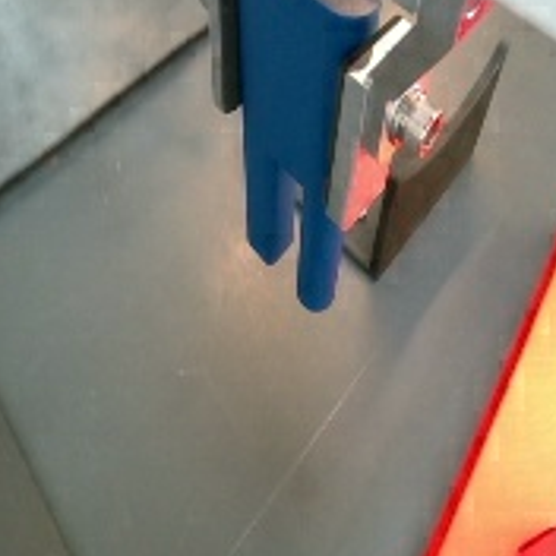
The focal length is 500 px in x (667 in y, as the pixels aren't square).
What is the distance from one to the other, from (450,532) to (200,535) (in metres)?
0.12

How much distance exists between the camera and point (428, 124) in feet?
0.35

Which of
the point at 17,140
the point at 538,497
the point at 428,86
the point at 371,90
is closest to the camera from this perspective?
the point at 371,90

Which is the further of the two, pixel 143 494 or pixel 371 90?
pixel 143 494

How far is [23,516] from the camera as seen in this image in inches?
9.58

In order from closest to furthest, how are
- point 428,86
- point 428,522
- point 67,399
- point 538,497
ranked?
point 538,497 → point 428,522 → point 67,399 → point 428,86

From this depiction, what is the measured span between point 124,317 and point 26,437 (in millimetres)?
75

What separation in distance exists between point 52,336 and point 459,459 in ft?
0.81

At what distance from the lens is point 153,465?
0.897ft

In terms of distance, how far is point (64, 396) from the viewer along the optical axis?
0.29m

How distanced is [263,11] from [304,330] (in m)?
0.20

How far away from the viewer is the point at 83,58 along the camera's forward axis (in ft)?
1.21

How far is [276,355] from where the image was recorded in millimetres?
301

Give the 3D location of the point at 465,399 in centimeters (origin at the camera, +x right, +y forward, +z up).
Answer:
(10.8, 29.1, -5.2)

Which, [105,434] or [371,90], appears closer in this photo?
[371,90]

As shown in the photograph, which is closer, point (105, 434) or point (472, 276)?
point (105, 434)

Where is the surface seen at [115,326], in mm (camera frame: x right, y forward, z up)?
(-102, 308, -23)

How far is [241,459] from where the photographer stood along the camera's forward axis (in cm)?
27.5

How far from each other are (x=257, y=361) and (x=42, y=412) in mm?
127

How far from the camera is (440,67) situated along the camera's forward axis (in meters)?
0.41

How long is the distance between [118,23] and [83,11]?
27 mm

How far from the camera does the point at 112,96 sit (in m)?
0.38

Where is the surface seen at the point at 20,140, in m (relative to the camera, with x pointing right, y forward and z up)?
(-0.187, 0.349, 0.075)
